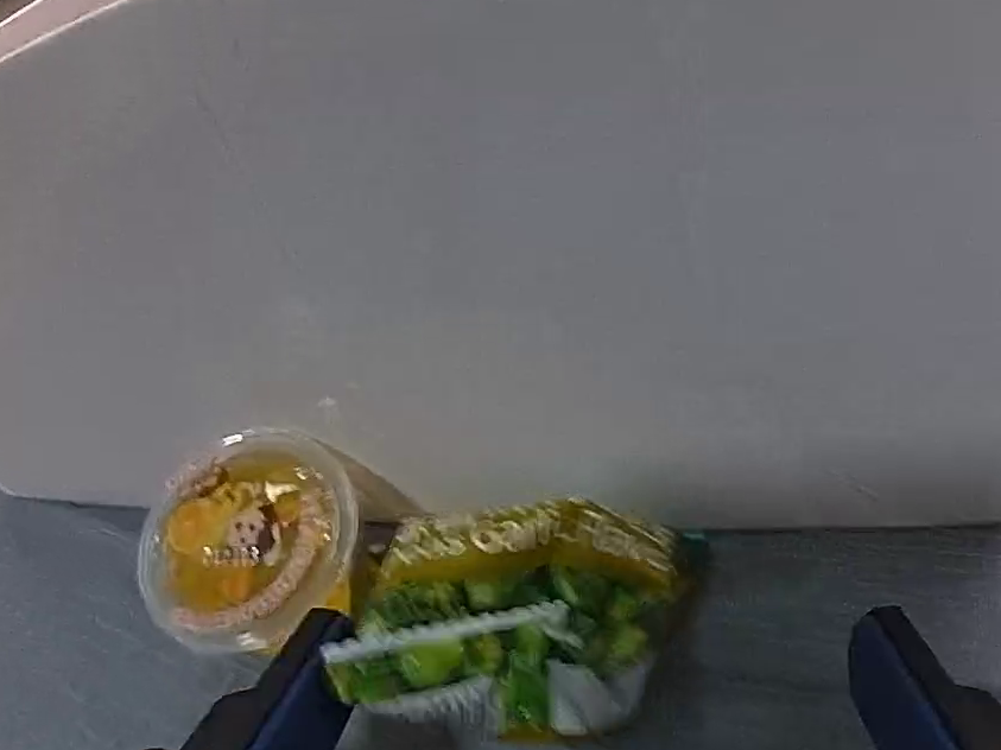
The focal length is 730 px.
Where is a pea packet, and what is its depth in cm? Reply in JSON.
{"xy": [508, 622], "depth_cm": 10.5}
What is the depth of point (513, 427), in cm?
12.5
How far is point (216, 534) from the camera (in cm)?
12.2
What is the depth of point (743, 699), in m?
0.124
